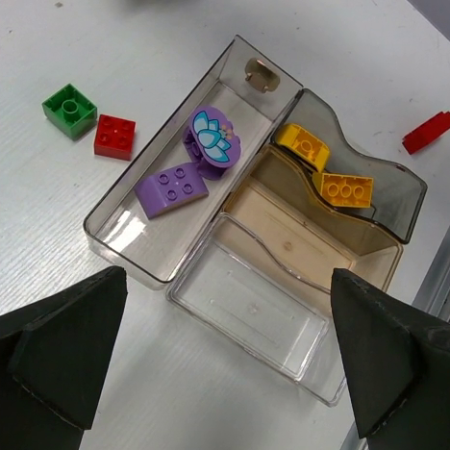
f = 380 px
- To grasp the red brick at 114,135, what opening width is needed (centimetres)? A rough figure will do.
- ~3 cm
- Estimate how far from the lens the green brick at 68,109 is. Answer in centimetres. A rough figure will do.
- ~33 cm
